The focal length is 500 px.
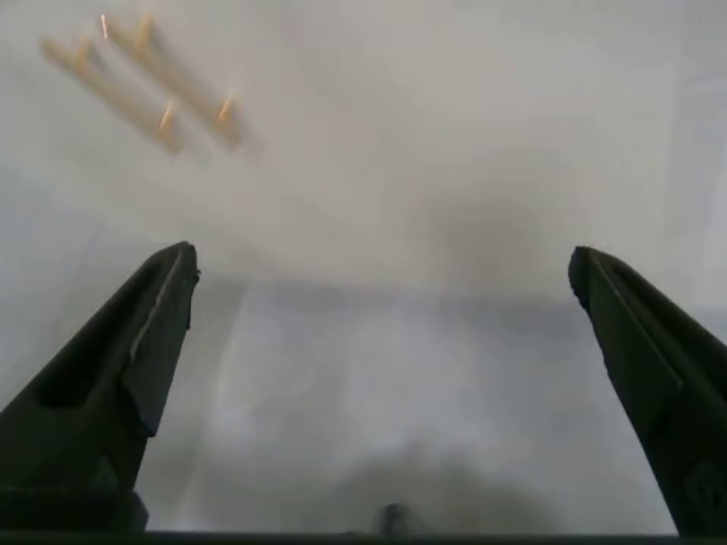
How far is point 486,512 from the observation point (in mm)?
723

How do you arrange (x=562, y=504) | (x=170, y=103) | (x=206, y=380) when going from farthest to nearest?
(x=206, y=380) → (x=562, y=504) → (x=170, y=103)

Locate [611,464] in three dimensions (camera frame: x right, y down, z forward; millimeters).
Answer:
(333, 258, 675)

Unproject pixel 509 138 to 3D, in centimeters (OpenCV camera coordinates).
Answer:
(11.4, -10.4, 38.8)

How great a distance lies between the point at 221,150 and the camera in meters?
0.505

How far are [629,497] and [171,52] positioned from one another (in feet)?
2.388

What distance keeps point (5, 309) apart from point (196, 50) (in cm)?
54.2

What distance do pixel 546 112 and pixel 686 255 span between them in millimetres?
260

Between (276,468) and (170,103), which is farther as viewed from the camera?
(276,468)

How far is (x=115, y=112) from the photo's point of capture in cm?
47.7

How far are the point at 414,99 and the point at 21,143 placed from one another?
523 millimetres

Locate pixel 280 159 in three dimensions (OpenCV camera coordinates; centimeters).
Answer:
(-8.2, -11.4, 49.7)

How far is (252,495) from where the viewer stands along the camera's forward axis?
3.012ft

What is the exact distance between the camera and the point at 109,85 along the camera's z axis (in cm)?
43.2

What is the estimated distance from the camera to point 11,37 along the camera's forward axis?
1.294 feet

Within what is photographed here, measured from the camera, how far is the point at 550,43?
292mm

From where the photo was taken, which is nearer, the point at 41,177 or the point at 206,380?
the point at 41,177

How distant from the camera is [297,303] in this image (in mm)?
1044

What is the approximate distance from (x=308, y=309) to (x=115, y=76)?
664 mm

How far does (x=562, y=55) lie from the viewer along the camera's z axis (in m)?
0.298

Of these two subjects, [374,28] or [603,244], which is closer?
[374,28]

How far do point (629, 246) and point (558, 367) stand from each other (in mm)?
304

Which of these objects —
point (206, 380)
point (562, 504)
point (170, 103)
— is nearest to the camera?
point (170, 103)
